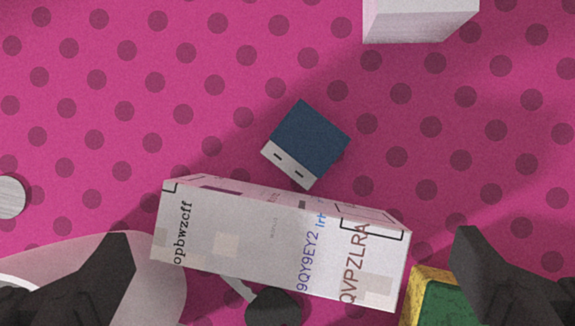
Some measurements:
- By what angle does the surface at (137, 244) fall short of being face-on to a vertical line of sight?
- Roughly 84°.
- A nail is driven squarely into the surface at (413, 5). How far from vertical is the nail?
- Roughly 0°.
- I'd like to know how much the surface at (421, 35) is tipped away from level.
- Roughly 90°.
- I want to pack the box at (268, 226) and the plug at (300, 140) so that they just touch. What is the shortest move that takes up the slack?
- Roughly 0.003 m.
